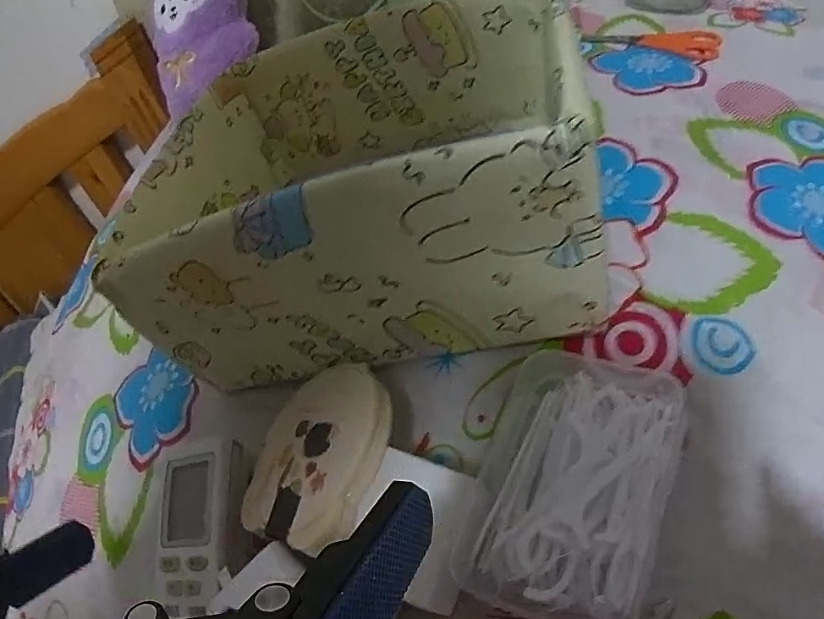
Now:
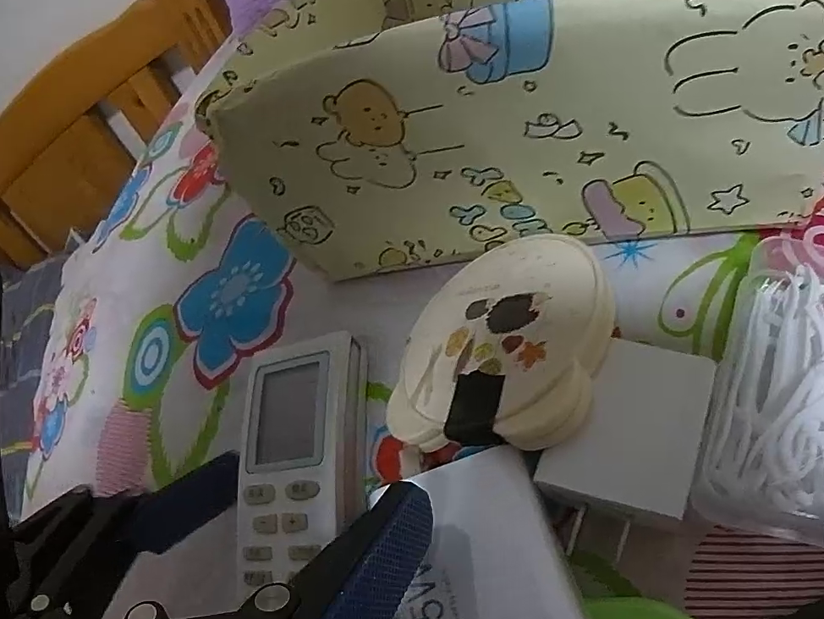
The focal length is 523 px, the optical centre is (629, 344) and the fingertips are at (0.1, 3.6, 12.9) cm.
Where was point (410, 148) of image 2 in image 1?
[243, 304]
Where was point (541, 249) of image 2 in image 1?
[345, 381]
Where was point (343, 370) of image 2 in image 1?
[224, 469]
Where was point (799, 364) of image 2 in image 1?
[555, 470]
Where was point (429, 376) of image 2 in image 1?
[266, 483]
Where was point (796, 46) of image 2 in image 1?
[519, 189]
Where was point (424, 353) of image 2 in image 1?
[267, 463]
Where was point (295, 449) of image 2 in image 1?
[193, 530]
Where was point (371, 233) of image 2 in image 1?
[240, 360]
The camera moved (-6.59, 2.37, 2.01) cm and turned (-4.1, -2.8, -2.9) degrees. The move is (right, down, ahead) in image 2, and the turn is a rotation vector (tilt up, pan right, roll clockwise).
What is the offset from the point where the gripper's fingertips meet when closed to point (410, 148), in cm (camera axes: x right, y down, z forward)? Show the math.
Match in image 1: (243, 304)
Lens distortion: too large to triangulate
Depth by eye ≈ 13.2 cm
Right of the camera ≈ -6.2 cm
Down from the camera ≈ -5.6 cm
Offset = (right, down, depth) - fingertips = (-6.2, -5.6, 13.2) - (0.1, 3.6, 12.9) = (-6.3, -9.2, 0.3) cm
Between the fingers? no
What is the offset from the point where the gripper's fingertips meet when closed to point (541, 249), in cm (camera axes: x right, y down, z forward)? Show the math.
Match in image 1: (345, 381)
Lens distortion: too large to triangulate
Depth by eye ≈ 16.4 cm
Right of the camera = (x - centre x) · depth / focal length = (541 - 629) · 16.4 / 523 = -2.8 cm
Down from the camera = (y - centre y) · depth / focal length = (249 - 344) · 16.4 / 523 = -3.0 cm
Offset = (right, down, depth) - fingertips = (-2.8, -3.0, 16.4) - (0.1, 3.6, 12.9) = (-2.9, -6.6, 3.5) cm
Between the fingers? no
